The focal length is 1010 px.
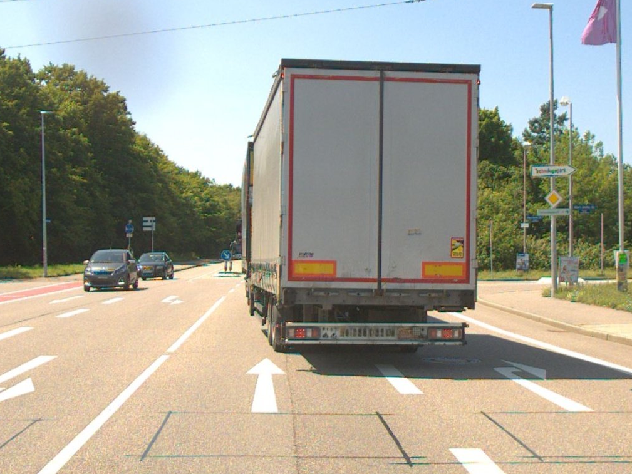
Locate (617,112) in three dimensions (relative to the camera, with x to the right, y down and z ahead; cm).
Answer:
(974, -384, 3298)

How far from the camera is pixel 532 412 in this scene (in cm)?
950

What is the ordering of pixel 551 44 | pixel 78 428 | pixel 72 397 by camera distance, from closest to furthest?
pixel 78 428, pixel 72 397, pixel 551 44

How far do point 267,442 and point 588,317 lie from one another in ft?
54.0

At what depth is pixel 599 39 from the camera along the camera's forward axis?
33.3m

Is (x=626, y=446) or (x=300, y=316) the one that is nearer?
(x=626, y=446)

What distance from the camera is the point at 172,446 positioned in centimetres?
773

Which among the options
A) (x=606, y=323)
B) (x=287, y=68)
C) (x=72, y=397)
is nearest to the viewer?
(x=72, y=397)

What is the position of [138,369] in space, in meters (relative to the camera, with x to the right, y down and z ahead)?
(-2.24, 1.59, 12.68)

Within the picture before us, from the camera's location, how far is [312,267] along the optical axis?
481 inches

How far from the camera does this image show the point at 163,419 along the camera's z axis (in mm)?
9015

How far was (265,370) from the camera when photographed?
12627 millimetres

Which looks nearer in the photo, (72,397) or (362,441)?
(362,441)

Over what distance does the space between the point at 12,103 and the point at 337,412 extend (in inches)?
2793

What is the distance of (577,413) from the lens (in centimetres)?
941

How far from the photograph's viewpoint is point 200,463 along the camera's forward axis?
718 cm

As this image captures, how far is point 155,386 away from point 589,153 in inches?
2236

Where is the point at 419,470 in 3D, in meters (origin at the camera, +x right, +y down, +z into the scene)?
(0.71, 1.53, 6.98)

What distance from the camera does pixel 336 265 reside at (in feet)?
40.1

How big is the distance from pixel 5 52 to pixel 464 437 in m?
77.2

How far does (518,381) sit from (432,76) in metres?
3.65

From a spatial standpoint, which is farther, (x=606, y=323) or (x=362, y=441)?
(x=606, y=323)

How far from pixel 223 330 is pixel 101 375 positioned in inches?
283
